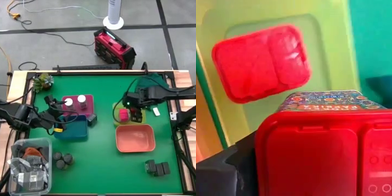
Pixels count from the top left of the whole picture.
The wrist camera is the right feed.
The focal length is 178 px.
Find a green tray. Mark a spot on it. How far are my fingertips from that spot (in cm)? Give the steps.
Where the fingertips would meet: at (332, 129), depth ≈ 10.9 cm
Green tray: at (335, 64), depth ≈ 22.4 cm
Ahead = object depth − fingertip depth = 22.4 − 10.9 = 11.5 cm
Right of the fingertips ≈ 1.5 cm
Down from the fingertips ≈ -6.1 cm
Total distance = √(ahead² + right² + down²) = √(11.5² + 1.5² + (-6.1)²) = 13.1 cm
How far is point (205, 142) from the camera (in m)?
0.150
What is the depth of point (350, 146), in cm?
6.4
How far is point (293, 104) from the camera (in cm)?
8.7
